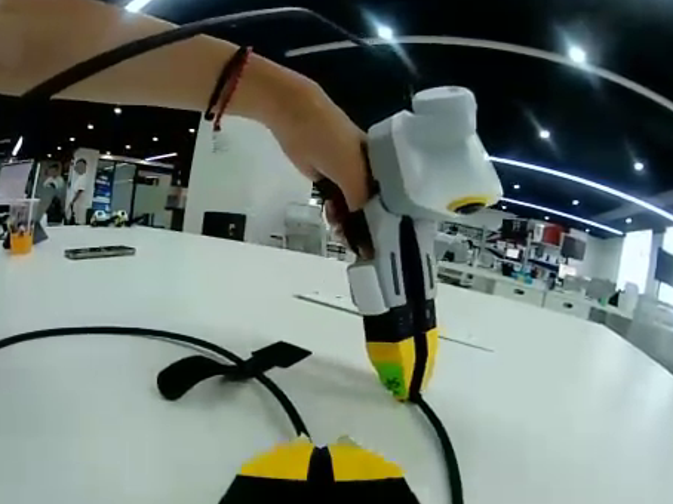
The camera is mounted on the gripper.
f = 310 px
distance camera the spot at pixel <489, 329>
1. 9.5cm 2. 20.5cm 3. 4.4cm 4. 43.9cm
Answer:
4
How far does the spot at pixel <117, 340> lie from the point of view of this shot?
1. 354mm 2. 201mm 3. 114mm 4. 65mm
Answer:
2
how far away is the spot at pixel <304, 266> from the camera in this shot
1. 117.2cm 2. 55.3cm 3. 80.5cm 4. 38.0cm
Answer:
3
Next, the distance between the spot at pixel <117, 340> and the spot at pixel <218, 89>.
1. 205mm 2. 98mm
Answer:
1
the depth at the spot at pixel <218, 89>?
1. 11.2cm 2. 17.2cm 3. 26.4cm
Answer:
2
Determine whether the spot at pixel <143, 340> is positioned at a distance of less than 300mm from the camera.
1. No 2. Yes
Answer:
2
